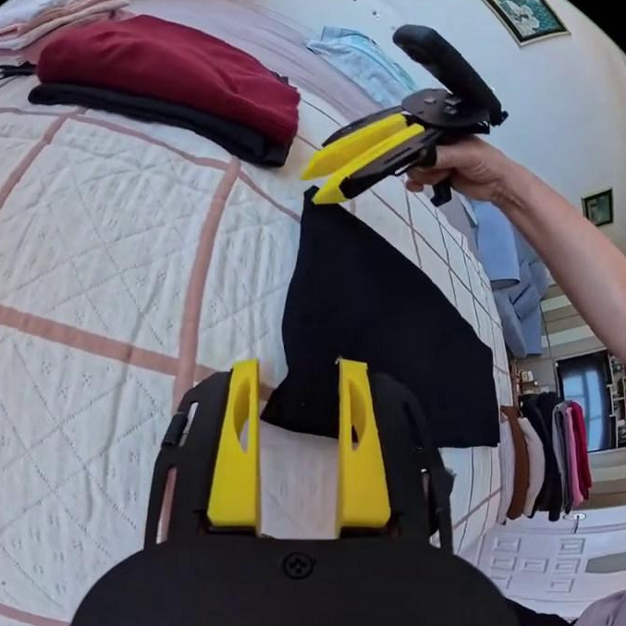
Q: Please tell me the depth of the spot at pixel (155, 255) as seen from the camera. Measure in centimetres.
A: 17.2 centimetres or so.
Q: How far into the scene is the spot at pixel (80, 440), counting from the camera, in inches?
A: 3.8 inches.
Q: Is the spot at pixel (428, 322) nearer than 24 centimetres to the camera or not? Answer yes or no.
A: No
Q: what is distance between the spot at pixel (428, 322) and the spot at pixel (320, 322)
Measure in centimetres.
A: About 24.3 centimetres.
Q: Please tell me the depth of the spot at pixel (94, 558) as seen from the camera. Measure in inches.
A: 2.7 inches.
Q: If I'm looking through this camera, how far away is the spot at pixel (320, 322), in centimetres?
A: Maybe 24.8 centimetres.
